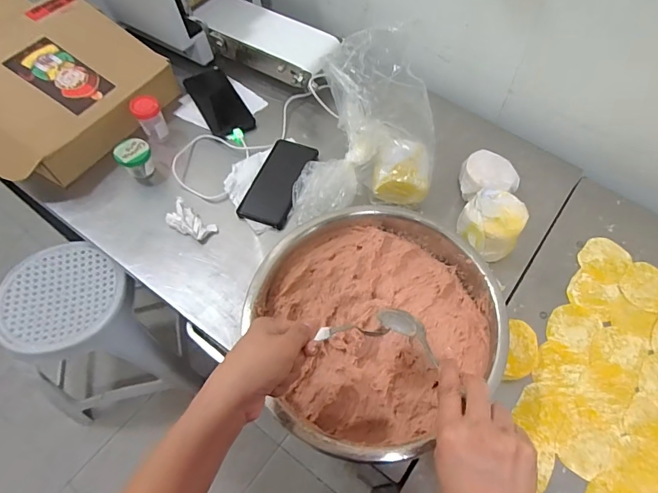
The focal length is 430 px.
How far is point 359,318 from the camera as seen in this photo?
41.2cm

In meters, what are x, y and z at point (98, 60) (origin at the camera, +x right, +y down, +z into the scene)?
(-0.357, -0.293, 0.723)

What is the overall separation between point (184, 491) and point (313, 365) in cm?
19.8

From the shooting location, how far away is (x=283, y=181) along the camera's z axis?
69.5 cm

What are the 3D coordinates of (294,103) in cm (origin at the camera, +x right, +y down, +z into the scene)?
(-6.0, -26.6, 80.3)

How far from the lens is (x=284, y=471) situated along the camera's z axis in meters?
1.209

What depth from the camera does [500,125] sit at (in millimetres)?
804

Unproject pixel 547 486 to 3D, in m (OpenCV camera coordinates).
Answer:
(0.262, 0.288, 0.482)

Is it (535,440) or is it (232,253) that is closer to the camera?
(535,440)

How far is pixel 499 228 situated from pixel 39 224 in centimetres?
160.1

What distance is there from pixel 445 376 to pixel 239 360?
167 millimetres

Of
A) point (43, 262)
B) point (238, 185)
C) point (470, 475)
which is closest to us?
point (470, 475)

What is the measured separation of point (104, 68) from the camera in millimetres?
720

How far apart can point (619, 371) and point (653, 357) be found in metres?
0.056

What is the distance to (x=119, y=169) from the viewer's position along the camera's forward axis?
2.433 feet

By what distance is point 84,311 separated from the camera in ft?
3.335

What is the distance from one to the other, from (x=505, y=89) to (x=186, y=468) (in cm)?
76.1

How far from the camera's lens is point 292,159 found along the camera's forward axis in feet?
2.357

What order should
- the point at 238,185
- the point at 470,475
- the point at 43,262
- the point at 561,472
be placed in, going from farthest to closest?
the point at 43,262
the point at 238,185
the point at 561,472
the point at 470,475

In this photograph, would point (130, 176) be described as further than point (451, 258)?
Yes

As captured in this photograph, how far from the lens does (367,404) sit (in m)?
0.482

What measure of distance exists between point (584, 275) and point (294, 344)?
486 mm

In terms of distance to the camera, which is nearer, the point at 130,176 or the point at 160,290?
the point at 160,290
